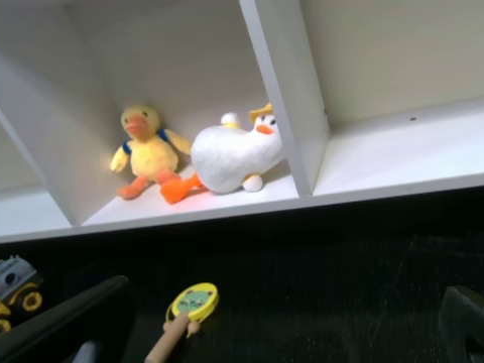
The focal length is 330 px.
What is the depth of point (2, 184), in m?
0.68
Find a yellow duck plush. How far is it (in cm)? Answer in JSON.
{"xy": [144, 141], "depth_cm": 46.2}
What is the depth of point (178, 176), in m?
0.44
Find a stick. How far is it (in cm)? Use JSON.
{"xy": [189, 309], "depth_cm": 34.1}
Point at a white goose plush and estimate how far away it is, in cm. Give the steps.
Position in the image: (235, 156)
Edge pixels: (212, 127), (227, 191)
Size in the image = √((227 − 212)² + (191 − 127)²) = 66 px
True size ≈ 7.3 cm
Distance from the camera = focal length × true size ÷ size in the image = 330 × 7.3 ÷ 66 = 36.5 cm
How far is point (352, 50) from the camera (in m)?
0.43
